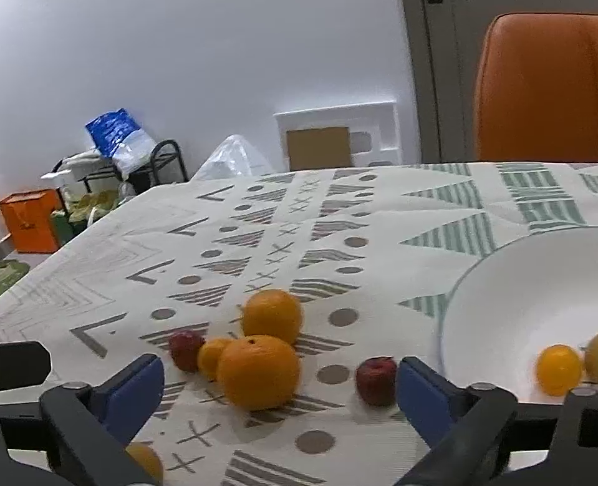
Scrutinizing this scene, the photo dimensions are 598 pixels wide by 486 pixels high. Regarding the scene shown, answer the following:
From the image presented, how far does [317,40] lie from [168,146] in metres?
0.80

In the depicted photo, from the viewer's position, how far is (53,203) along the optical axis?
2226mm

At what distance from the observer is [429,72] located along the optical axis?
1532mm

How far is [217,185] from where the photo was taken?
56.2cm

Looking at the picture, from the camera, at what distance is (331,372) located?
253 mm

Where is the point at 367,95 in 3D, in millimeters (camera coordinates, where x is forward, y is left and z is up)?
(1643, -255, 541)

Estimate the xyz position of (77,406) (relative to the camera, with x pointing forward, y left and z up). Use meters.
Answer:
(0.079, 0.043, -0.032)

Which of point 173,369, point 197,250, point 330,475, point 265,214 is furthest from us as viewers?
point 265,214

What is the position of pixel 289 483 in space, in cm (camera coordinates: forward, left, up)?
(19.1, 0.4, -10.9)

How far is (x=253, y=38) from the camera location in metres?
1.65

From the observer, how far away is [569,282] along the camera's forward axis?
24.7cm

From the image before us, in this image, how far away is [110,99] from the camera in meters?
1.94

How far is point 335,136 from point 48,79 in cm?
145.6

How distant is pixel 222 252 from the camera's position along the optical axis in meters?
0.40

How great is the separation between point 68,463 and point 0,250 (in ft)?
9.72

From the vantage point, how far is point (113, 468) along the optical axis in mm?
60

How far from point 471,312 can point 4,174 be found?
2857mm

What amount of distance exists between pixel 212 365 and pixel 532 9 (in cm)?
161.0

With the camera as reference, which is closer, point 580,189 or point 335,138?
point 580,189

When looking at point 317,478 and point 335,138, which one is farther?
point 335,138

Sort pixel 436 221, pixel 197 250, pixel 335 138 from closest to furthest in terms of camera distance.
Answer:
pixel 436 221 < pixel 197 250 < pixel 335 138

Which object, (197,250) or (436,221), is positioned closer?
(436,221)

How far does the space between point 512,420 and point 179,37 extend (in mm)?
1925
